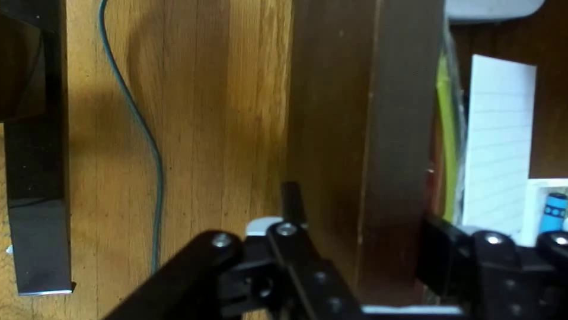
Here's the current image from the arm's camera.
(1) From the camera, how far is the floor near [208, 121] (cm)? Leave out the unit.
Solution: 74.0
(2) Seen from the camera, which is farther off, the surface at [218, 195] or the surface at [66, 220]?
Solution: surface at [218, 195]
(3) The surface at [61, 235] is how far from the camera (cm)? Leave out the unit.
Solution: 58.3
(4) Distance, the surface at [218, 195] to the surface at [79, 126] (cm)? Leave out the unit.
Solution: 25.7
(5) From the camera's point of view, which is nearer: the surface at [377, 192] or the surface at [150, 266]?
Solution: surface at [377, 192]
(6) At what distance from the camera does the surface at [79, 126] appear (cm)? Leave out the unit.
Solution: 69.0
